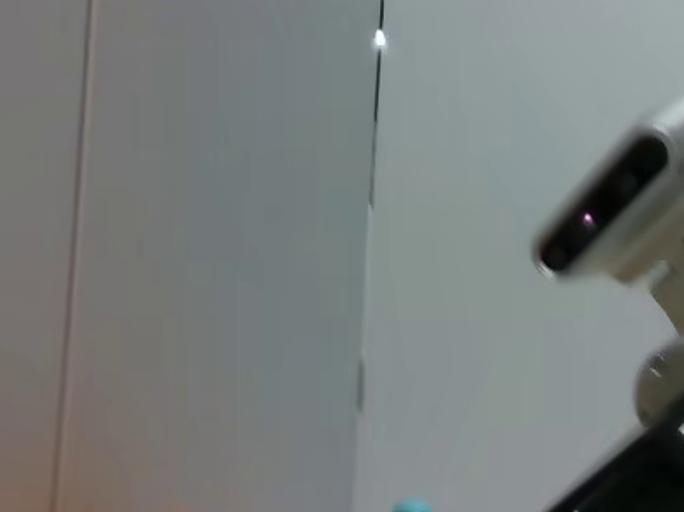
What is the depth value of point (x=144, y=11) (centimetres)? About 65.7 cm from the camera.
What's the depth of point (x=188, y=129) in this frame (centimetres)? I'd say 70.3 cm.
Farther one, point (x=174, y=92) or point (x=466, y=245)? Looks like point (x=466, y=245).
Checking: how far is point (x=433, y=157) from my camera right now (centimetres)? I'd estimate 95.3 cm.
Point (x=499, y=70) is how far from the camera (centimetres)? Point (x=499, y=70) sits about 93.4 cm away.
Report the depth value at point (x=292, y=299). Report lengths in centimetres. Roughly 84.1 cm from the viewpoint.
